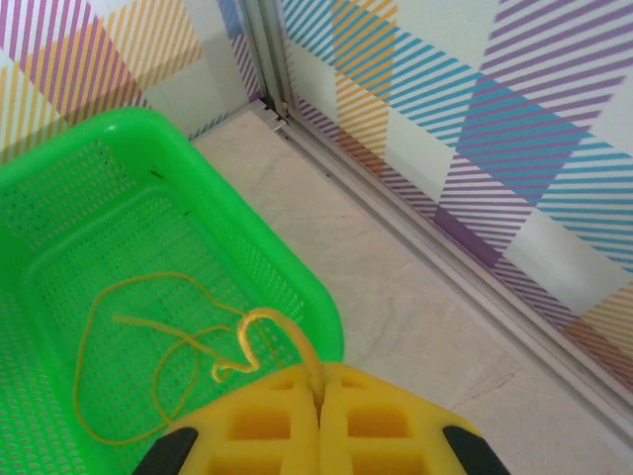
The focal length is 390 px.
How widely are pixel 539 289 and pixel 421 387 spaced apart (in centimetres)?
16.0

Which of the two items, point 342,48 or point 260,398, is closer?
point 260,398

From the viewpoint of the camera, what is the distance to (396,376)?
13.54 inches

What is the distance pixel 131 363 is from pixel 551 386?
378 millimetres

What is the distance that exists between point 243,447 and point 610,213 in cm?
31.5

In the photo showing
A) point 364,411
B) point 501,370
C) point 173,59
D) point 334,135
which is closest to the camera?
point 364,411

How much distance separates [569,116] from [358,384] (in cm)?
26.6

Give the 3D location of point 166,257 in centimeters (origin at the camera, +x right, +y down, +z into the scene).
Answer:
(-15.8, 2.1, 42.2)

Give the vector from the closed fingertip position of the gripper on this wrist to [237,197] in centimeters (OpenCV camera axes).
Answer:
(-6.5, -7.1, 24.2)

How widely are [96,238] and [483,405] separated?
43.4 centimetres

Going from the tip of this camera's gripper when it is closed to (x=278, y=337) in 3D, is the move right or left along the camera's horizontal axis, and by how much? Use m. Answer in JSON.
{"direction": "left", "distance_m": 0.033}

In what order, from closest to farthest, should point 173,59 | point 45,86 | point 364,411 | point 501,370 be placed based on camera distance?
point 364,411 → point 501,370 → point 45,86 → point 173,59

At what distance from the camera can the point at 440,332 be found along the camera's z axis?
1.178 feet

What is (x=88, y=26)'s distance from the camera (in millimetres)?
377

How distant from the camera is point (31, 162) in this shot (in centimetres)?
38.8

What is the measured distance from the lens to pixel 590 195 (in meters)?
0.280

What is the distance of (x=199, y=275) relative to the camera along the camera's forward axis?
1.337ft

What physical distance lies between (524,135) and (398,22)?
5.56 inches

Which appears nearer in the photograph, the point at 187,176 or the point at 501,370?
the point at 501,370

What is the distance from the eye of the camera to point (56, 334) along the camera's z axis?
1.280ft

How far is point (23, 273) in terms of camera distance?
423 mm

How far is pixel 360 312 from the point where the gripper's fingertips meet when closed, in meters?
0.289

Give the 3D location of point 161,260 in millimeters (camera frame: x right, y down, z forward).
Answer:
(-163, 24, 422)

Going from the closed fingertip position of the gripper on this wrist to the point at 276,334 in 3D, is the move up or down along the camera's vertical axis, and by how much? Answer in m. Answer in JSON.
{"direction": "down", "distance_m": 0.056}

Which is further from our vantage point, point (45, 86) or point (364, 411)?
point (45, 86)

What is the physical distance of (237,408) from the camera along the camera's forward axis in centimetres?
7.1

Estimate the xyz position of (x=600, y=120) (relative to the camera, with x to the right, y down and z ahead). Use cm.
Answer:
(18.2, -7.5, 24.3)
